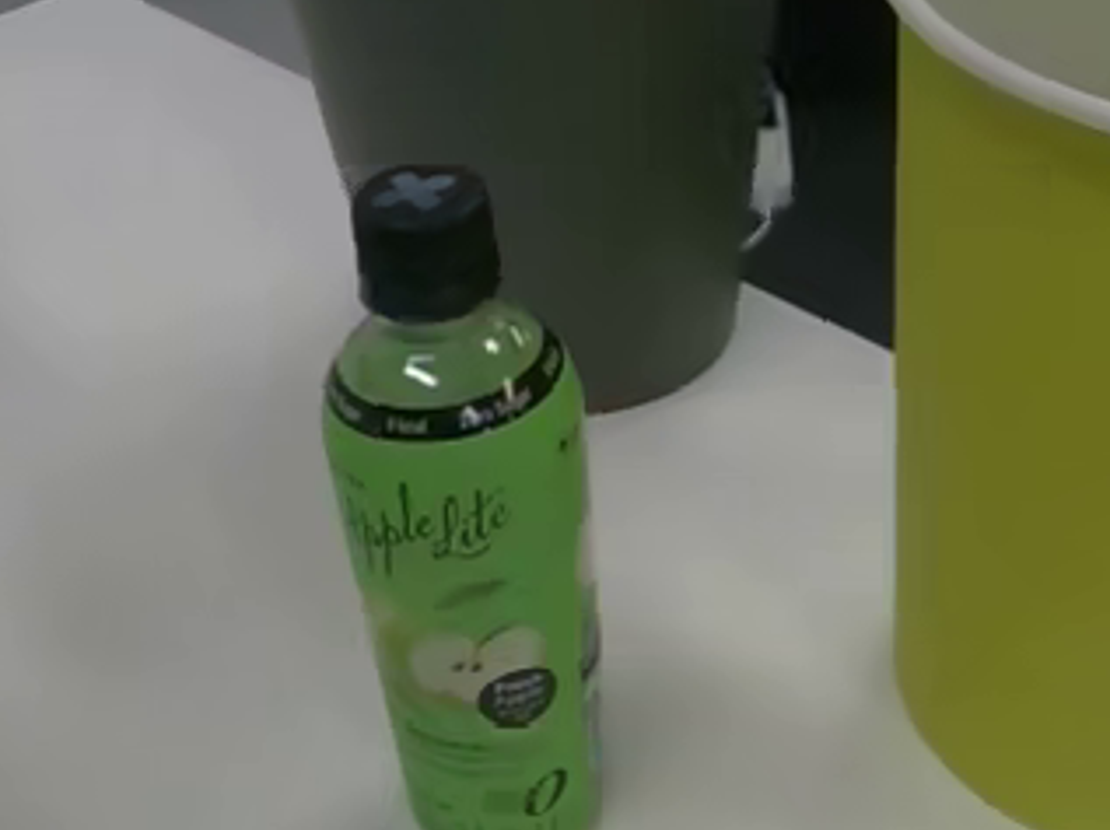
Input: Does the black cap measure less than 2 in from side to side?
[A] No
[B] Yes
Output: [B]
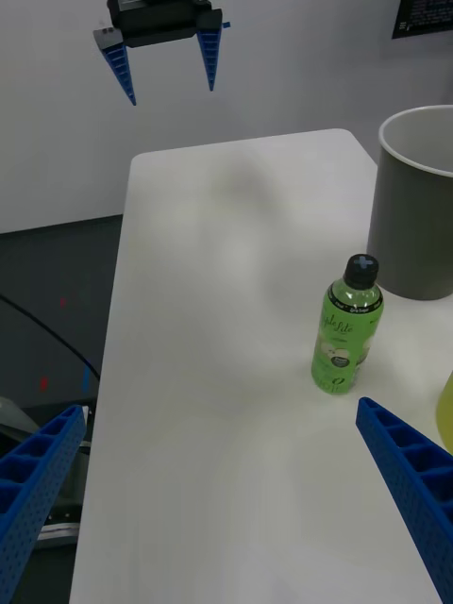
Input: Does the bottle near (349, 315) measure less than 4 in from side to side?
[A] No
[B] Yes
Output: [B]
